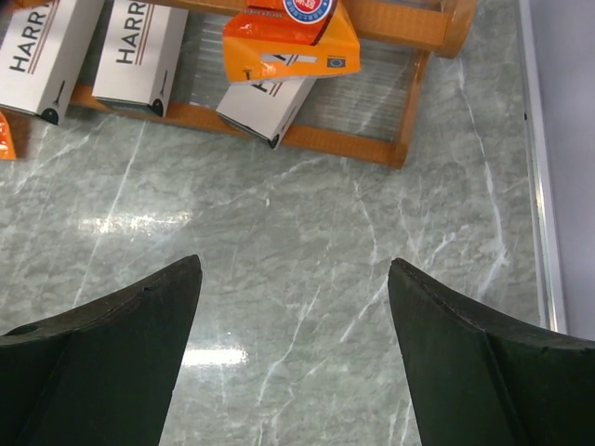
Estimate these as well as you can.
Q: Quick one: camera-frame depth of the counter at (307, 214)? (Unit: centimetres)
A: Roughly 37.0 cm from the viewpoint.
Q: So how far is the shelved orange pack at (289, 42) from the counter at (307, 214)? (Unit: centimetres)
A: About 20.1 cm, straight-line.
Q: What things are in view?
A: A wooden rack, white boxes with black lettering, orange packs, a grey marbled surface and two black gripper fingers are in view.
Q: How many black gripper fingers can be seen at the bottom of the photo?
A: There are two black gripper fingers.
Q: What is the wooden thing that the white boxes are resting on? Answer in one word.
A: Rack
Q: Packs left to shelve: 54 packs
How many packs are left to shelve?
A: 54 packs
